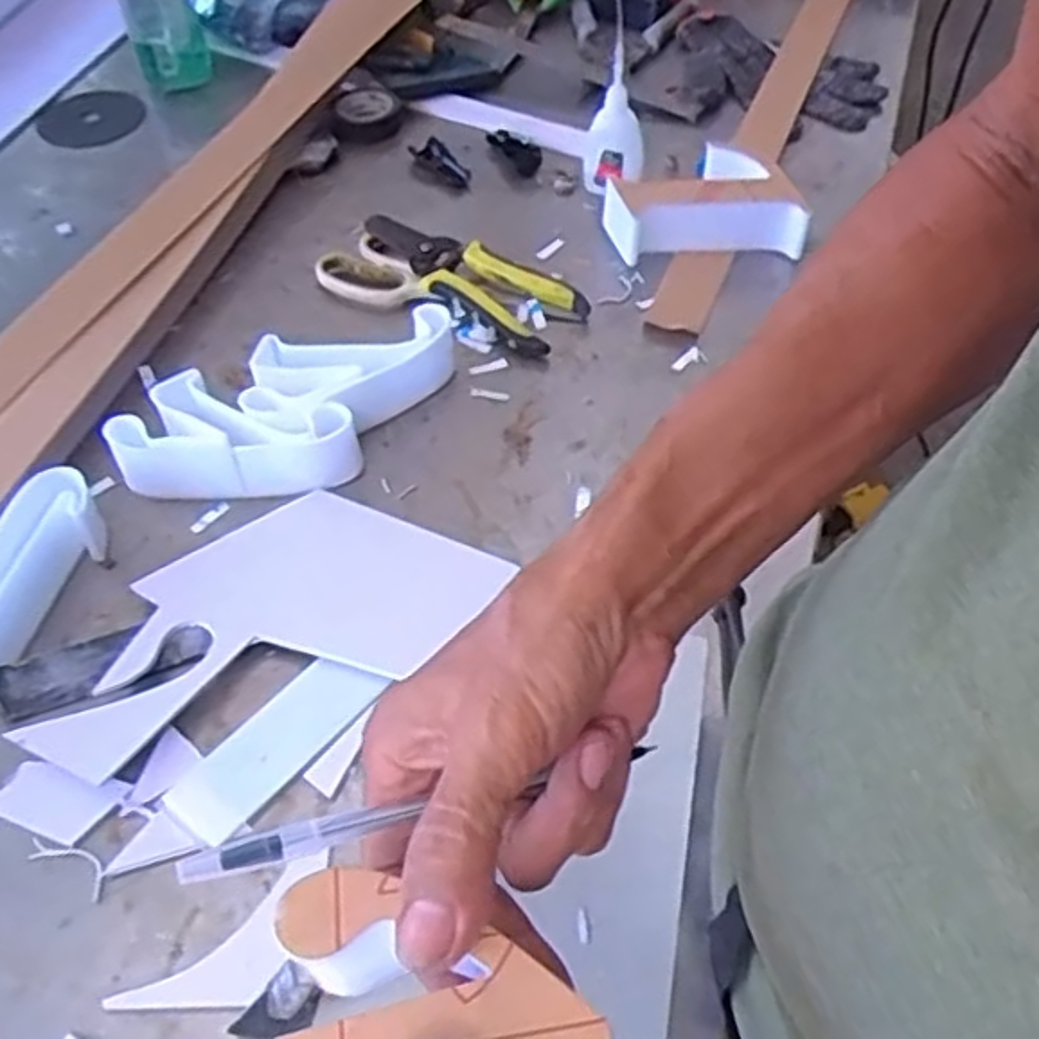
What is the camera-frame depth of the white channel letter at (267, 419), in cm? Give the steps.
Edge pixels: (102, 437), (454, 366)
True span across the line of sight ≈ 21.5 cm
Apparent span = sqrt((454 - 102)^2 + (437 - 366)^2) = 359 px
Focal length ≈ 1010 px
Distance = focal length * true span / apparent span = 1010 * 21.5 / 359 = 60.5 cm
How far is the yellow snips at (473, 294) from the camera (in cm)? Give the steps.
Edge pixels: (370, 215), (584, 322)
True span across the line of sight ≈ 16.4 cm
Apparent span = sqrt((584 - 370)^2 + (322 - 215)^2) = 239 px
Distance = focal length * true span / apparent span = 1010 * 16.4 / 239 = 69.3 cm
